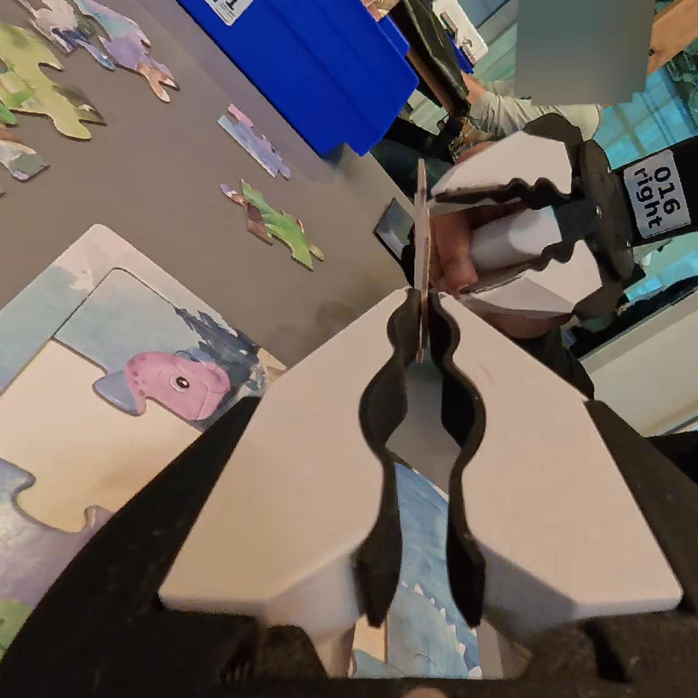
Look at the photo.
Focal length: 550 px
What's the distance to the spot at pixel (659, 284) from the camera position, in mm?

Roughly 4053 mm

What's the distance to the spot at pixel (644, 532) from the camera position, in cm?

Roughly 6.7 cm

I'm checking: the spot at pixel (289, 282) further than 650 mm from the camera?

No

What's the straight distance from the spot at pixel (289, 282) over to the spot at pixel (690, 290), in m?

Roughly 3.584 m

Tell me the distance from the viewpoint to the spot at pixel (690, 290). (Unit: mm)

Roughly 3124 mm

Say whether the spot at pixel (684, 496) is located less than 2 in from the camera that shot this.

No

